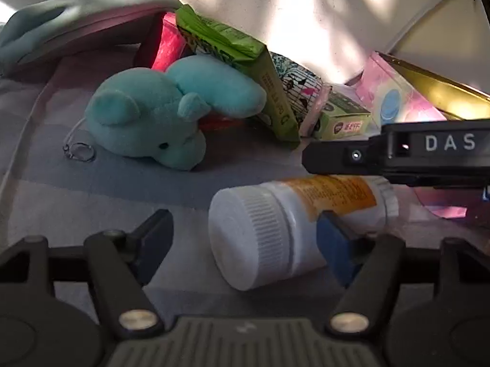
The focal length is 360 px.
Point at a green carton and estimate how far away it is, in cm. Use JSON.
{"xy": [205, 34], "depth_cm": 23.7}
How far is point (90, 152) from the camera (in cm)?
22.6
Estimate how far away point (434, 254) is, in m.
0.09
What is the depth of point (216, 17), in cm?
45.8
